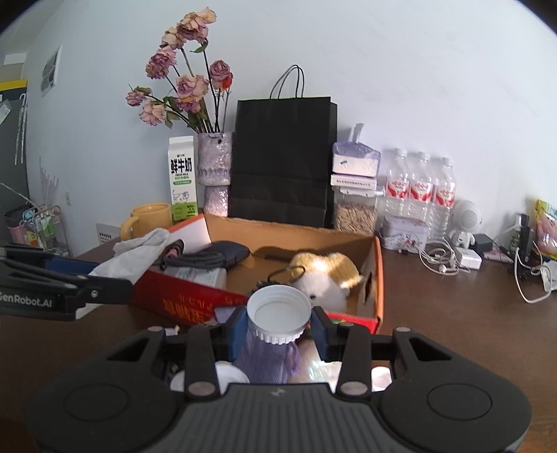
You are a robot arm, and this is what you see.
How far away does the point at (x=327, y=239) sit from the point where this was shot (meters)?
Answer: That's 0.44 meters.
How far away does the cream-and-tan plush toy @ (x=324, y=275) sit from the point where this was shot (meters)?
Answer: That's 0.32 meters.
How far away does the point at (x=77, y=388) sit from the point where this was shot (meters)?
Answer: That's 0.04 meters.
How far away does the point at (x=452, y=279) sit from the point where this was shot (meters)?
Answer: That's 0.42 meters.
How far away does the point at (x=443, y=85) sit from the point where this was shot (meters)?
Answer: That's 0.47 meters.
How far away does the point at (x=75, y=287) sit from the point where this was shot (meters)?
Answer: That's 0.11 meters.
